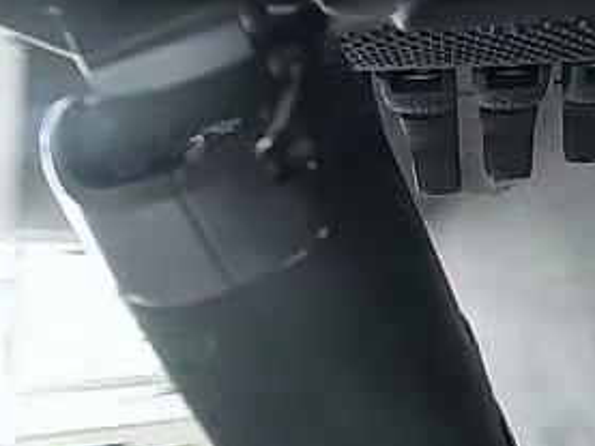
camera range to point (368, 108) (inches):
2.6
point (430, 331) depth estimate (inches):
2.7
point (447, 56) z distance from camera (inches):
3.4
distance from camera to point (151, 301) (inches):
2.6
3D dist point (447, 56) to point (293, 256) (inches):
1.6
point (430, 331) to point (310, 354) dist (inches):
0.5
